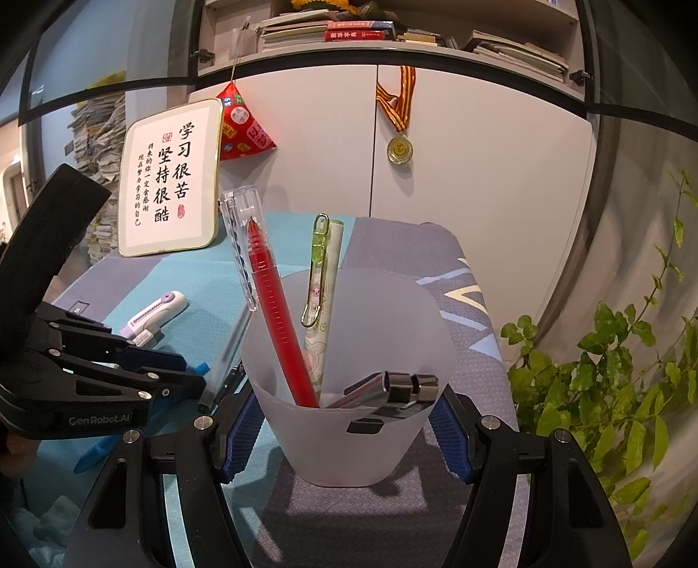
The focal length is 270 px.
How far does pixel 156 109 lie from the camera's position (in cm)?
45.6

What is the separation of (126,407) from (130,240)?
1.205ft

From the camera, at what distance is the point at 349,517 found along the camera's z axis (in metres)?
0.10

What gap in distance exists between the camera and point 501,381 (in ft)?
0.58

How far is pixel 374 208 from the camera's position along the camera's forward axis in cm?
59.3

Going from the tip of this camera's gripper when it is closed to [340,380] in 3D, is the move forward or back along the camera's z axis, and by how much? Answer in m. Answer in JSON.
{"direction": "forward", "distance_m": 0.022}

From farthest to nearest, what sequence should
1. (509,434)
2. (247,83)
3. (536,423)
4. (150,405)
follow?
(247,83) → (536,423) → (150,405) → (509,434)

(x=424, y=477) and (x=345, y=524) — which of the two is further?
(x=424, y=477)

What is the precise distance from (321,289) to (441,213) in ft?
1.77

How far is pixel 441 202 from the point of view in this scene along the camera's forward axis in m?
0.55

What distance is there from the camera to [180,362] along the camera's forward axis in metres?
0.17

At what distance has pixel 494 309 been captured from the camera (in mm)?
659

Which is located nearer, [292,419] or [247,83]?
[292,419]

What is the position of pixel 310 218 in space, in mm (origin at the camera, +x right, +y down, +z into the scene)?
(-60, -133, 431)

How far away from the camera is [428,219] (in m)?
0.58

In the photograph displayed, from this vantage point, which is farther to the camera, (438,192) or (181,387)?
(438,192)

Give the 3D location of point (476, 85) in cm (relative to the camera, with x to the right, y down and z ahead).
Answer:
(26.4, -43.4, 37.3)

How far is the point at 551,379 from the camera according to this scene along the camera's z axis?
0.956 ft

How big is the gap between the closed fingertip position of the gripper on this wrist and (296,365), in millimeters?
43

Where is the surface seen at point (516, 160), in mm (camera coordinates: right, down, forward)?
(366, -298, 439)

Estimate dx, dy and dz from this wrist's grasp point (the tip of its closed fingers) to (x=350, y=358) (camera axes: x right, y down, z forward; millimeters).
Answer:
(1, -4, 13)

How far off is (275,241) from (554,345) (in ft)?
2.73

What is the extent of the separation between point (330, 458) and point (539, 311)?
2.528 ft

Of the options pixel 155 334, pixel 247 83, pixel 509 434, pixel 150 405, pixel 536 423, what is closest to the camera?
pixel 509 434

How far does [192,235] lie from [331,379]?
0.31 m

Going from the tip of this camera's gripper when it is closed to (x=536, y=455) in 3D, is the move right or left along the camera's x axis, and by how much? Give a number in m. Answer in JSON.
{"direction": "right", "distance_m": 0.060}

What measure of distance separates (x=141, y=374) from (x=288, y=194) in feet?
1.92
